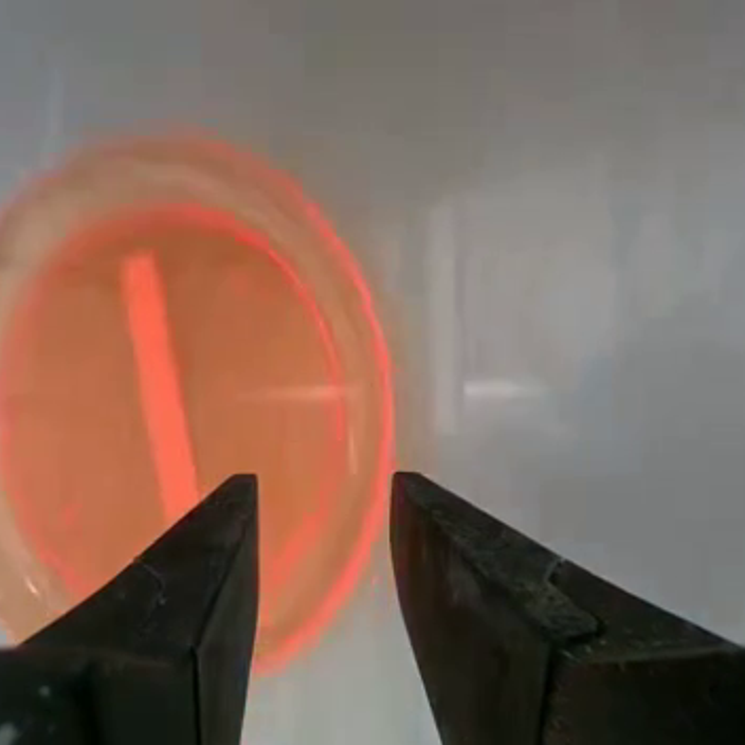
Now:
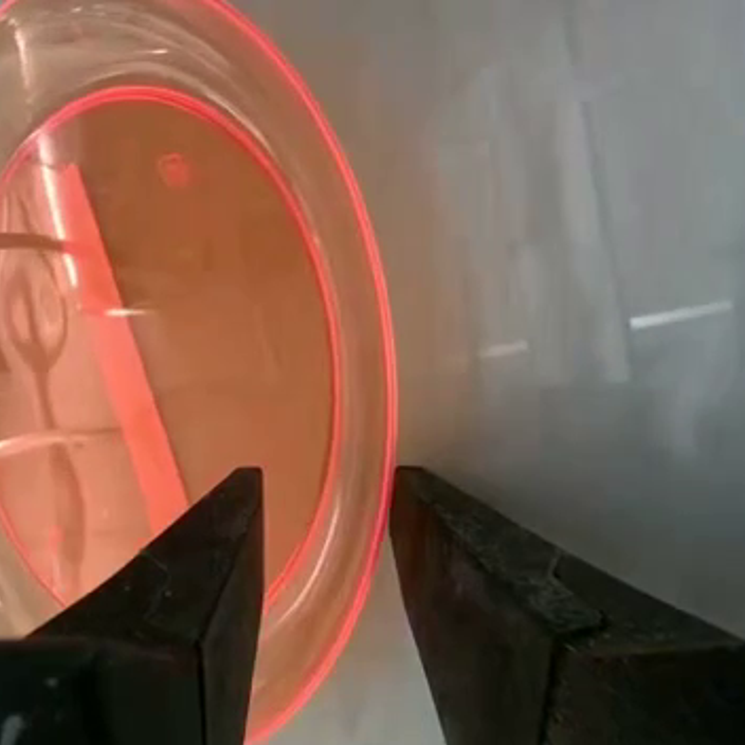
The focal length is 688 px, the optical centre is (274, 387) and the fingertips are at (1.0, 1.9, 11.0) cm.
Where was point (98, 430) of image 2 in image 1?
[125, 435]
